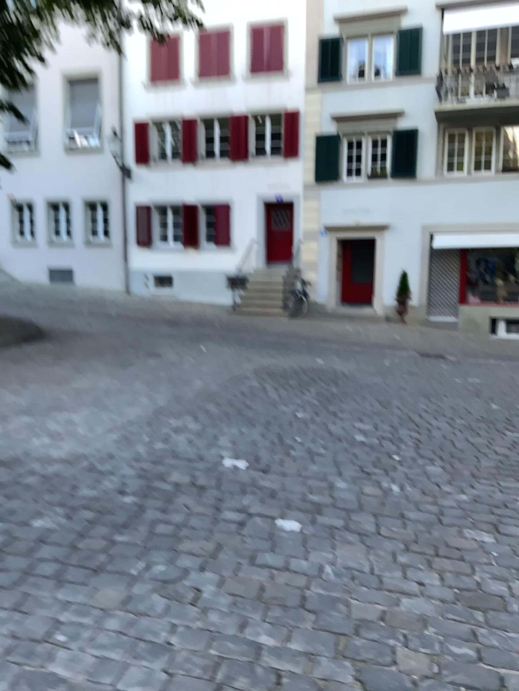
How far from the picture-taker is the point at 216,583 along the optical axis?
2318mm

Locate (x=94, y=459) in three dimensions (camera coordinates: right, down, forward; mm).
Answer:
(-1034, 765, 3666)

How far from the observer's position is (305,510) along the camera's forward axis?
10.1ft

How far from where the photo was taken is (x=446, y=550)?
9.00 ft

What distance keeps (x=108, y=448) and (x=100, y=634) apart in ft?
6.60

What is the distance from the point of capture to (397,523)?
300 centimetres

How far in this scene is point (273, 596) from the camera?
225cm

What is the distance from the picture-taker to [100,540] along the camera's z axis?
2.62 metres

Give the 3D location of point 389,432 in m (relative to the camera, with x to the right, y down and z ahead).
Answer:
(1.08, 0.77, 4.78)

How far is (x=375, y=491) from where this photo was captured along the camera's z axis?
3428mm

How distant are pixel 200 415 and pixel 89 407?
3.07 ft

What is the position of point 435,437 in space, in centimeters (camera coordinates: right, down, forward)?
(143, 80, 468)

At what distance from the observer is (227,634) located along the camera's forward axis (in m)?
2.01

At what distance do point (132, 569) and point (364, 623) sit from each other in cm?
95

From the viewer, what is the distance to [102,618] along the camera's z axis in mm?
2045

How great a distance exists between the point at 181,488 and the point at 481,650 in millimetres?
1774

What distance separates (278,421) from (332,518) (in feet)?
6.44
